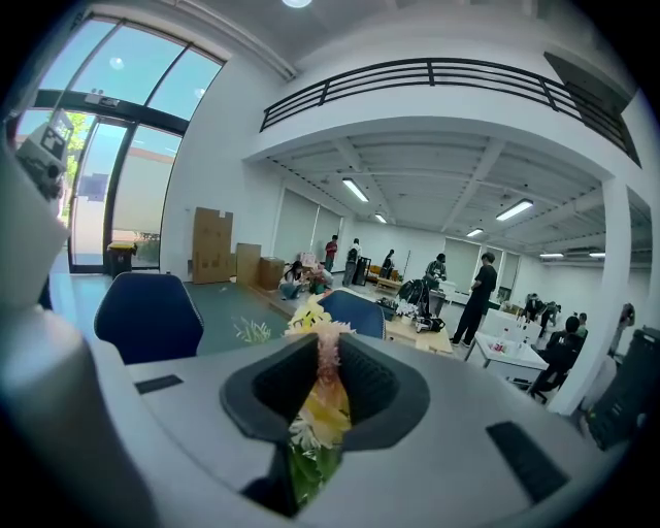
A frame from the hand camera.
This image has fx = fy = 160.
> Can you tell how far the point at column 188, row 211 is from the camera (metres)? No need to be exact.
2.0 m
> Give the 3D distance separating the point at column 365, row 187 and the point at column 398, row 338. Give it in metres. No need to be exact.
3.5 m
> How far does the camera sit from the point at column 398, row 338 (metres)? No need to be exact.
1.2 m
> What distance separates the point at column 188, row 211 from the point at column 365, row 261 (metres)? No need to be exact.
4.9 m
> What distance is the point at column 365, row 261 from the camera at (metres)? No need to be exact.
5.3 m
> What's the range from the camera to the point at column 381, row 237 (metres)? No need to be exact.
5.5 m
